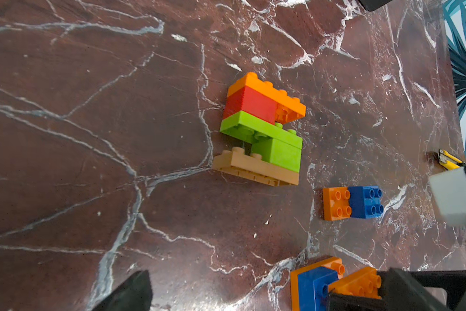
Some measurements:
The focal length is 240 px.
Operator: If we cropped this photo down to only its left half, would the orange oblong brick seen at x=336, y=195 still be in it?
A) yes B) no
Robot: B
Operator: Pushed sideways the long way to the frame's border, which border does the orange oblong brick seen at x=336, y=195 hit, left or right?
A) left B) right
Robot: A
